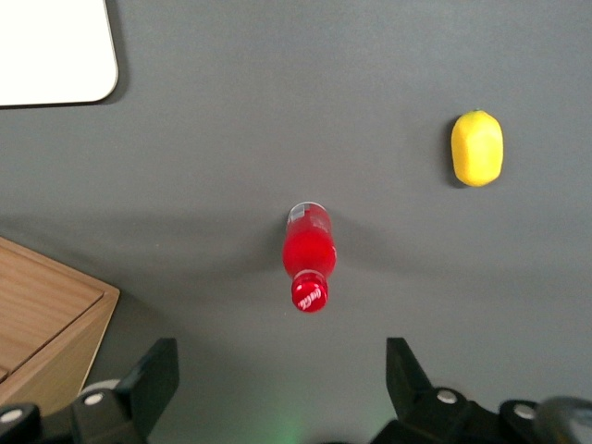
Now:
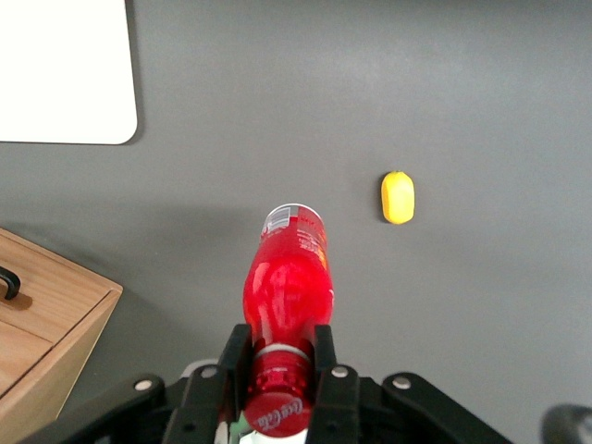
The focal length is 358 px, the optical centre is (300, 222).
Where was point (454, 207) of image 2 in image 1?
[555, 160]
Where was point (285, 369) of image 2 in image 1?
moved
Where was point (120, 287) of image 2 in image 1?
[117, 290]
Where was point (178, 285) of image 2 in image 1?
[187, 285]
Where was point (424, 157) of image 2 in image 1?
[511, 91]
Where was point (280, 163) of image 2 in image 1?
[310, 113]
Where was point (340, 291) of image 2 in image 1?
[399, 284]
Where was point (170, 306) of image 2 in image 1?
[180, 313]
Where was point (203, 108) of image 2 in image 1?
[203, 44]
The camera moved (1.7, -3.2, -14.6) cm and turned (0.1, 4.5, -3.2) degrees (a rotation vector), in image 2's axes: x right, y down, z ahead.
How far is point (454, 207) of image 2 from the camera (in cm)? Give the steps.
Match in image 1: (555, 160)
Lens distortion: small
Corrected for the turn = (555, 160) rotated by (-0.1, -4.5, 3.2) degrees = (518, 177)
Shift in x = 518 − 454 = 64 px
Pixels from centre = 518 − 300 = 218 px
Depth = (focal length × move right − pixels from centre × move ahead) ÷ shift = (358 × 1.7 − 218 × (-14.6)) ÷ 64 = (608.6 − (-3182.8)) ÷ 64 = 3791.4 ÷ 64 = 59.2 cm
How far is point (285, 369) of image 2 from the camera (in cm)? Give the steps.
Match in image 1: it moved, so can't triangulate
Estimated depth ≈ 13.2 cm
